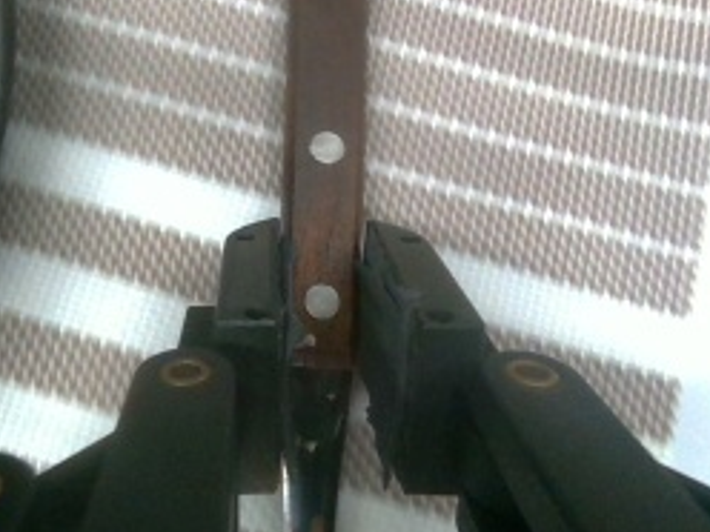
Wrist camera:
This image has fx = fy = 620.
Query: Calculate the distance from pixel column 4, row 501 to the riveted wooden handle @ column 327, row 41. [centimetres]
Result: approximately 7.7cm
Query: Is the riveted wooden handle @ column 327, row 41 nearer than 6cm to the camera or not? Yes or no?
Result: no
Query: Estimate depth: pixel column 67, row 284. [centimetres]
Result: approximately 10.5cm
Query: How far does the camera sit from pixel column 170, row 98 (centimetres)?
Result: approximately 11.4cm
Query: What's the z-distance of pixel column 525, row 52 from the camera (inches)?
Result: approximately 5.1in
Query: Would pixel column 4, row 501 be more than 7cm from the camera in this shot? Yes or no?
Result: no
